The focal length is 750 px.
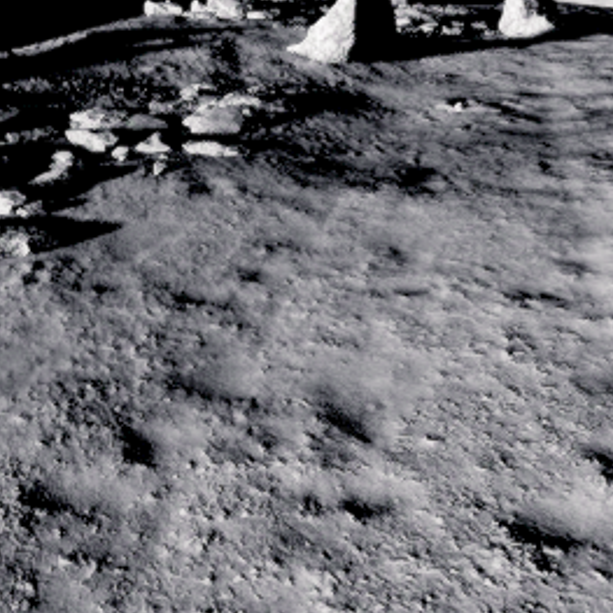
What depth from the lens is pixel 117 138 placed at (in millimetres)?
16674

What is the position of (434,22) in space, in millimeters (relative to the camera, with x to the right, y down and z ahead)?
(4807, -10540, 32389)

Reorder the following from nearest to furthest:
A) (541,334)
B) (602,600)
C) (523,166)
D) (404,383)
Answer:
(602,600)
(404,383)
(541,334)
(523,166)

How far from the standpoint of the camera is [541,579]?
4897 millimetres

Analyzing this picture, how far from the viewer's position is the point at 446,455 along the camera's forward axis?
632cm

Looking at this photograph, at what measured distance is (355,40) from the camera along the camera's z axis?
2420cm

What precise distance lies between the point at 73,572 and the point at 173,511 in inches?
39.0

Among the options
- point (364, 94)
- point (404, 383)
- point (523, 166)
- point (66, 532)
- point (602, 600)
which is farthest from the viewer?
point (364, 94)

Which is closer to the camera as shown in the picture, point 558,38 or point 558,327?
point 558,327

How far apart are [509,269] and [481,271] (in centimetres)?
34

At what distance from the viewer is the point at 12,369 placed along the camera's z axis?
8.45 metres

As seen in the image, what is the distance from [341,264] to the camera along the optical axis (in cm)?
1066

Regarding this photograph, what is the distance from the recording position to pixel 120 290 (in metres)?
10.3

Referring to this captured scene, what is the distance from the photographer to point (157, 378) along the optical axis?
26.6ft

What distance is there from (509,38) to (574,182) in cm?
1907

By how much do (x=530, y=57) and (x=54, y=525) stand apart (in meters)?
23.3

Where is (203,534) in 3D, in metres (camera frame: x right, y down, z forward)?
(-0.83, 1.84, 5.72)

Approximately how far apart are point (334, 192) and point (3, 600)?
995 centimetres

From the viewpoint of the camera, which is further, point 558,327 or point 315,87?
point 315,87

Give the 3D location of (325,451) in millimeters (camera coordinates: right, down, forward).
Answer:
(161, 1314, 6599)

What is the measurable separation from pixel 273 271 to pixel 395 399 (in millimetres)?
3913

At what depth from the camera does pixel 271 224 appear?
1240 cm

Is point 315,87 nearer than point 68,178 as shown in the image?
No
